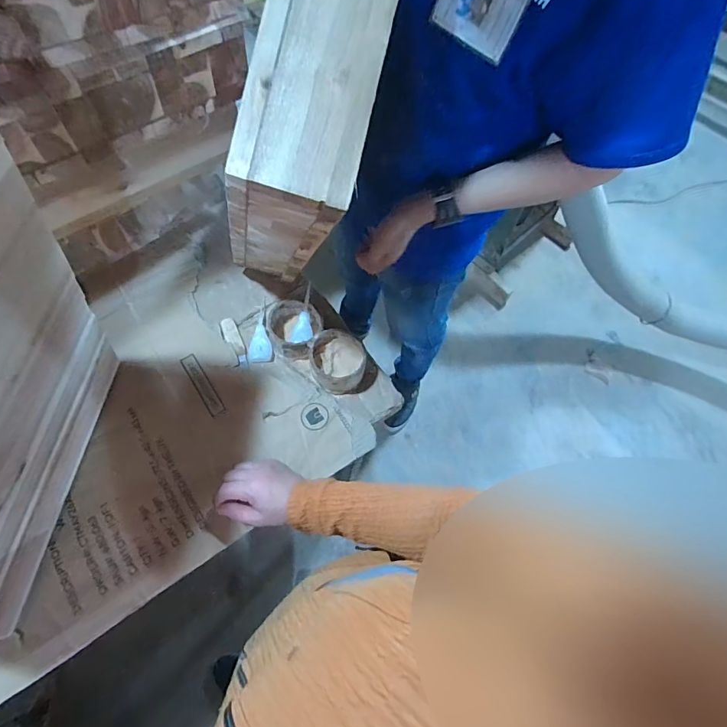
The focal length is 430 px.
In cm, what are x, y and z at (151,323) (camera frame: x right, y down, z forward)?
(-33.8, -6.4, 65.9)

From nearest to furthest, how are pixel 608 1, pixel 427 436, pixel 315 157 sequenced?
pixel 315 157
pixel 608 1
pixel 427 436

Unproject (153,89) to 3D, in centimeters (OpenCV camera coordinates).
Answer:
(-26.9, -35.0, 52.6)

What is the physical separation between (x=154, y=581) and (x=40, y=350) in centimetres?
30.8

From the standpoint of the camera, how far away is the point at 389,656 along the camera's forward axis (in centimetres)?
23.8

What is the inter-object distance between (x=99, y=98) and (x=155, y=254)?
0.916ft

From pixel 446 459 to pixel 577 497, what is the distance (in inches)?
19.25

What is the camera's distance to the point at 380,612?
0.269m

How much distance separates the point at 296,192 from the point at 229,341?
374 millimetres

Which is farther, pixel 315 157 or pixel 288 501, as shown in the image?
pixel 288 501

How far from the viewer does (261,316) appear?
2.236 ft

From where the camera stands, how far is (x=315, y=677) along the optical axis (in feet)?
0.807

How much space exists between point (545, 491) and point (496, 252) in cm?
87.1

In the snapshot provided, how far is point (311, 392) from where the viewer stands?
0.627 metres

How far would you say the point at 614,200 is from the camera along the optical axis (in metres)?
2.068

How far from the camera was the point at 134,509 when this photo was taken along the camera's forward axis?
54.2cm

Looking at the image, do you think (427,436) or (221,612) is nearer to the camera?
(221,612)

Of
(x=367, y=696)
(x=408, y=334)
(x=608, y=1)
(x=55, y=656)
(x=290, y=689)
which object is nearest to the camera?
(x=367, y=696)

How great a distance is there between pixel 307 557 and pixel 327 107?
1.152m

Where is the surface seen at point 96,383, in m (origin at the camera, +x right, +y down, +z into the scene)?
(-0.361, 0.027, 0.553)

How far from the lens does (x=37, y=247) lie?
0.353 meters

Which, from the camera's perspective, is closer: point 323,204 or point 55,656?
point 323,204

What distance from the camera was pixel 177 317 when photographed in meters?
0.669
